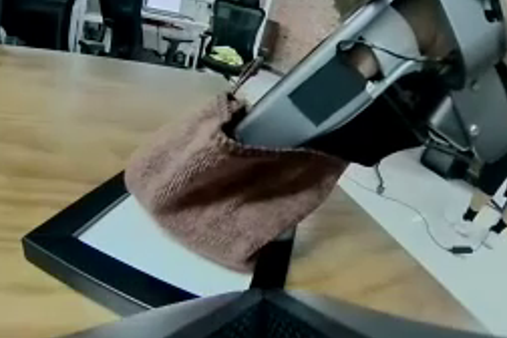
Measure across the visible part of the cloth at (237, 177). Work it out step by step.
True size ~ 7.3 cm
Endpoints: (181, 121), (289, 229)
Size in the image = sqrt((289 - 181)**2 + (229 - 121)**2) = 153 px
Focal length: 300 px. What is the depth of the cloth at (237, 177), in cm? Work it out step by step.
Distance from the camera = focal length * true size / size in the image = 300 * 7.3 / 153 = 14.3 cm
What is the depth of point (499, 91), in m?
0.120
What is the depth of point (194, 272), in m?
0.127
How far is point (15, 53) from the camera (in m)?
0.414
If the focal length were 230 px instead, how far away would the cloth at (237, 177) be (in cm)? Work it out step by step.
Distance from the camera = focal length * true size / size in the image = 230 * 7.3 / 153 = 11.0 cm
